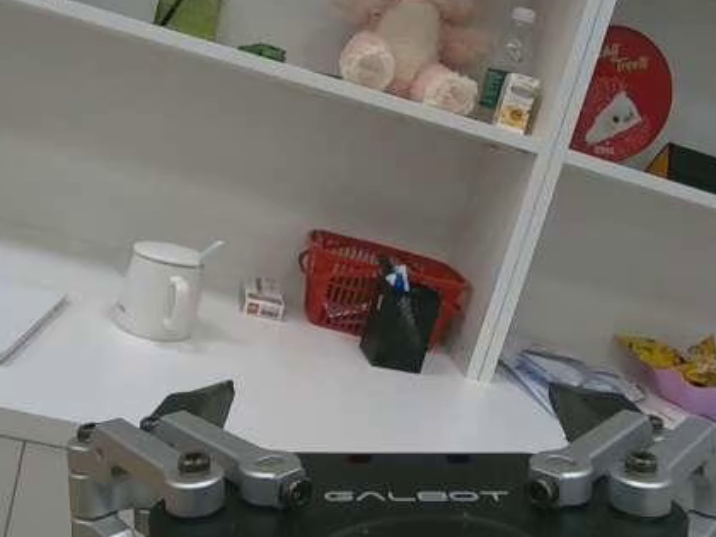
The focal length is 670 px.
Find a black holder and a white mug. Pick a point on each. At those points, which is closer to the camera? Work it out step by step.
Black holder: at (396, 334), depth ~ 88.4 cm
White mug: at (161, 292), depth ~ 74.7 cm
Compare the depths: 74.7 < 88.4
Closer to the camera: white mug
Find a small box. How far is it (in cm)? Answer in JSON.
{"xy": [259, 292], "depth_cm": 99.9}
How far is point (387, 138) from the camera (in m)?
1.11
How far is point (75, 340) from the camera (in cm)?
70.0
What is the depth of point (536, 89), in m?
0.92
